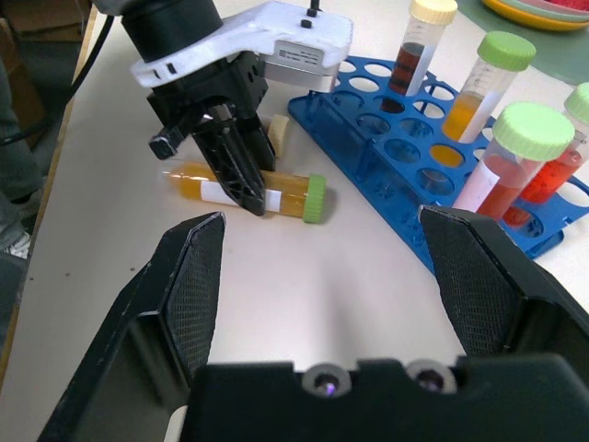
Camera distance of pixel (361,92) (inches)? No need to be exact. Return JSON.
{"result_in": 12}

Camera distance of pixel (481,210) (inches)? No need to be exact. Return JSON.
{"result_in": 8}

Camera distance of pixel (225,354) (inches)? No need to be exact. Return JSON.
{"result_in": 8}

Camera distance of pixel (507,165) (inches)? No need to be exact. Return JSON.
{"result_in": 7}

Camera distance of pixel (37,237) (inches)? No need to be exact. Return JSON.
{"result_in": 9}

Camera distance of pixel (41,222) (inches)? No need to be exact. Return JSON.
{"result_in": 9}

